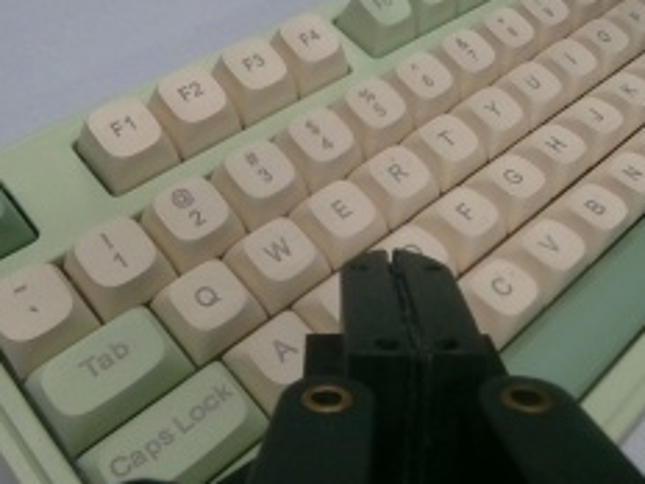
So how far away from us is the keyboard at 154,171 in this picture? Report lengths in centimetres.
14.4

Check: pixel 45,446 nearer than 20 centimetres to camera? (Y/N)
Y.

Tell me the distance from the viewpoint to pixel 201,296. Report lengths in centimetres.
12.5

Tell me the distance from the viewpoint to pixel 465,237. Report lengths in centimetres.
14.1

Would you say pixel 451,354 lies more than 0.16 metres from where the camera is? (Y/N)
N.

